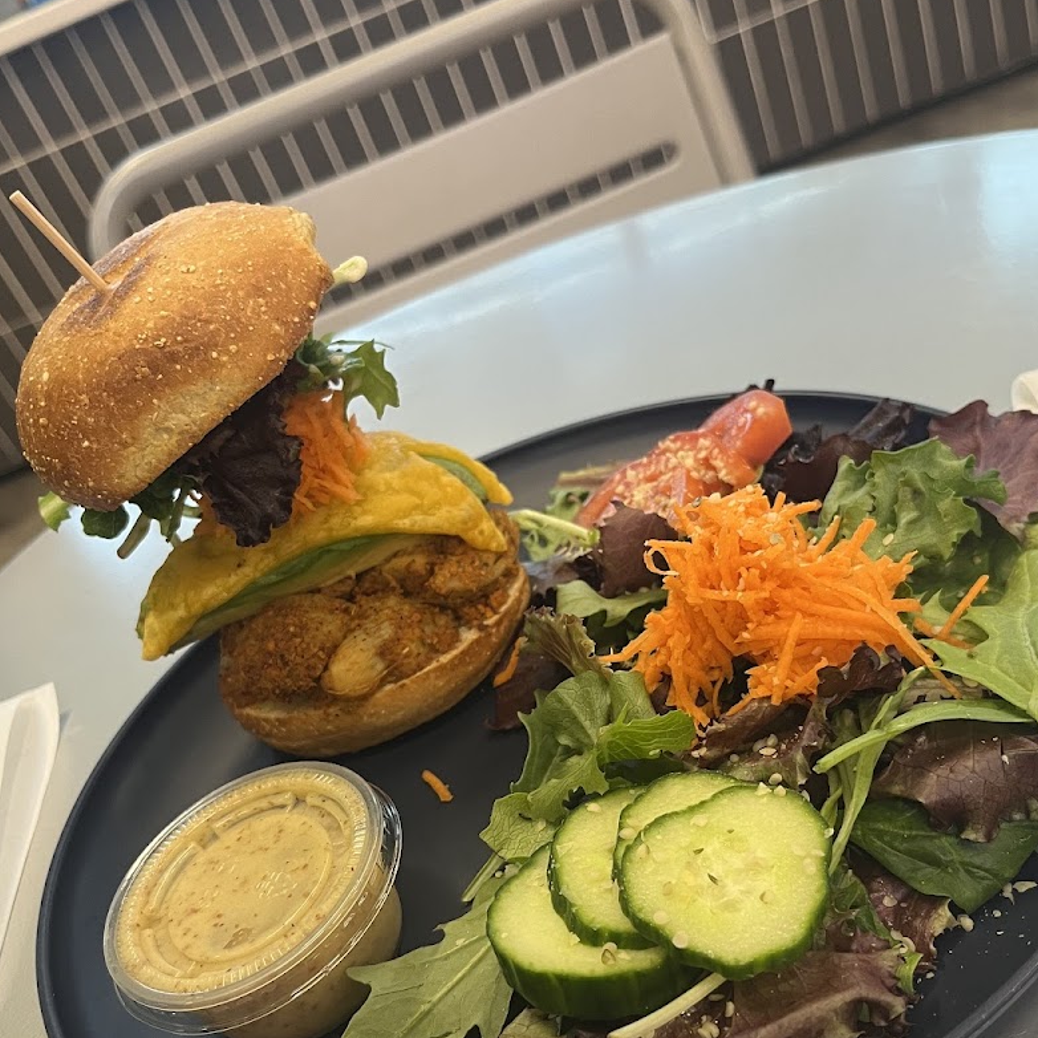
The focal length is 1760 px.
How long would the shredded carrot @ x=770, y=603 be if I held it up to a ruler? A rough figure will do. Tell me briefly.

I make the shredded carrot @ x=770, y=603 about 8 cm.

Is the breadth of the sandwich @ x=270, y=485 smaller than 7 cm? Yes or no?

no

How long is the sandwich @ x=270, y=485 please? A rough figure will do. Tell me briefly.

My estimate is 15 cm.

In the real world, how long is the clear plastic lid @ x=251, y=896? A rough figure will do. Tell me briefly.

It's about 7 cm long.

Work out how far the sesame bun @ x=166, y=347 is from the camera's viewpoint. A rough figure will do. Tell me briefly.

The camera is 42 cm from the sesame bun @ x=166, y=347.

